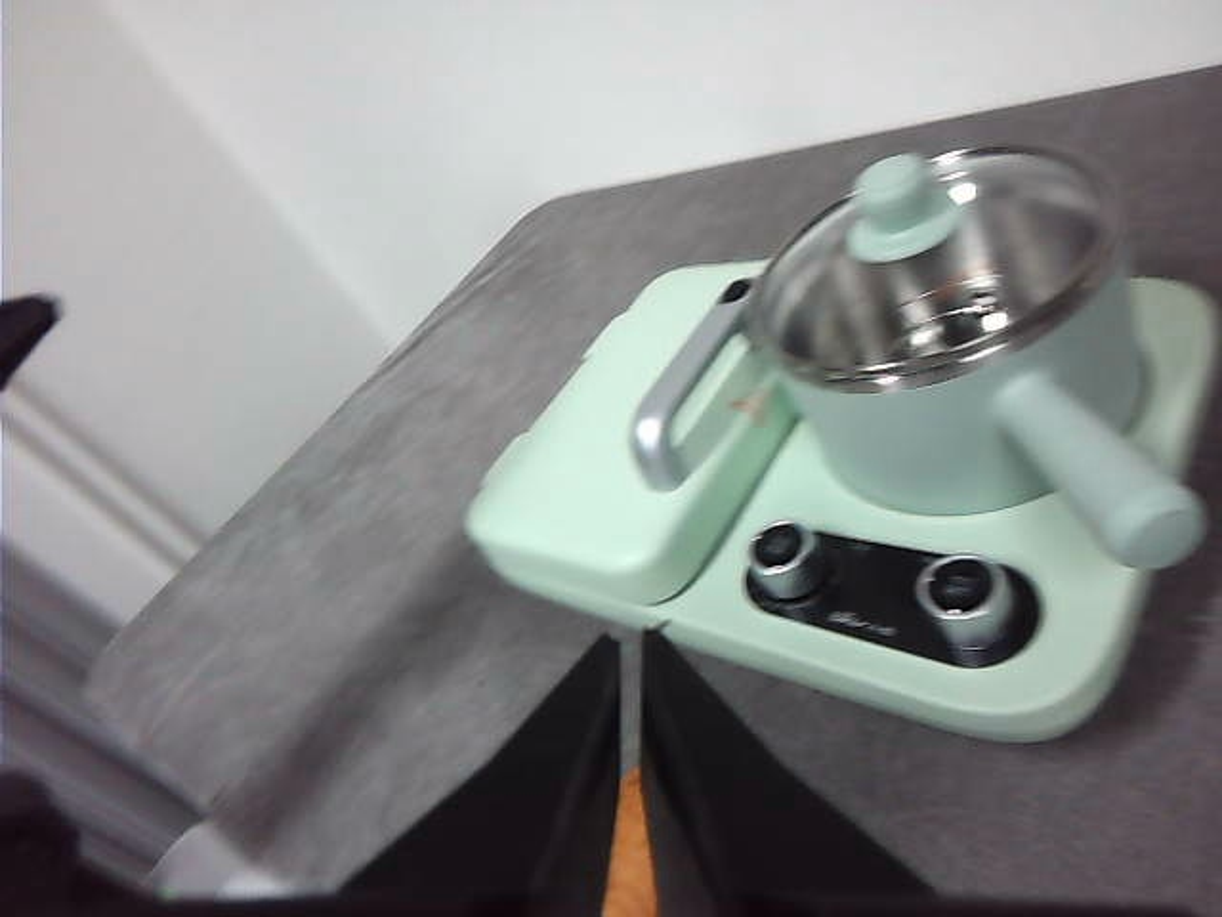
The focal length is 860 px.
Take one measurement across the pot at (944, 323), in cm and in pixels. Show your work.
Physical span ≈ 16.9 cm
Edges: (913, 511), (972, 149)
Span in pixels = sqrt((972 - 913)^2 + (511 - 149)^2) = 367 px
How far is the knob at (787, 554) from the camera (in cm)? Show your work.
Physical span ≈ 3.6 cm
Edges: (787, 522), (787, 598)
Span in pixels = 598 - 522 = 76 px
Distance = focal length * physical span / span in pixels = 860 * 3.6 / 76 = 40.7 cm
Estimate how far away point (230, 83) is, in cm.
129.8
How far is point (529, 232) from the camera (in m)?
1.08
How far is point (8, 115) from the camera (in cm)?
120.0
